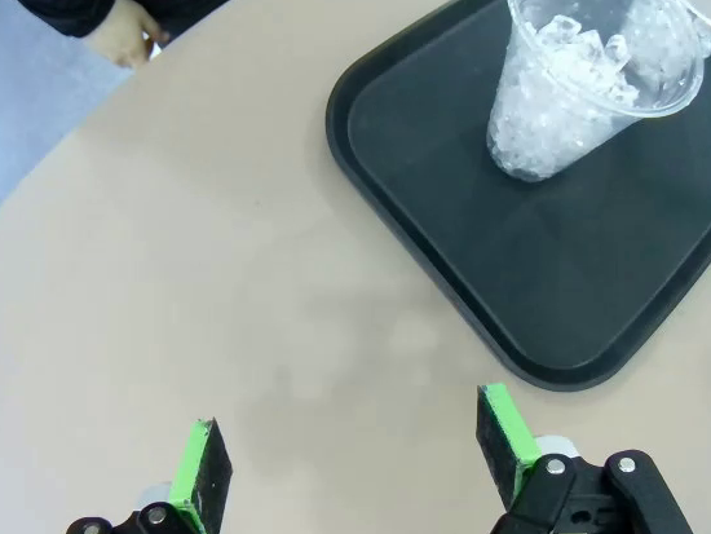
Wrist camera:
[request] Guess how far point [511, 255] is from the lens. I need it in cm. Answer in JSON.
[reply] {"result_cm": 29.8}
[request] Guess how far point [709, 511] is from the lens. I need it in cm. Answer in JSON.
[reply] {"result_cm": 25.9}
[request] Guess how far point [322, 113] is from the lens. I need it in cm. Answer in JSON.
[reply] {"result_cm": 32.2}
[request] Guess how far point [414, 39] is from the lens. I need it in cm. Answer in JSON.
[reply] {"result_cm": 31.9}
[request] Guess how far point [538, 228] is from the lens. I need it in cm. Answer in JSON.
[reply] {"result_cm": 30.0}
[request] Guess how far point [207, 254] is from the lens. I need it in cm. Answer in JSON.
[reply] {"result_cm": 31.1}
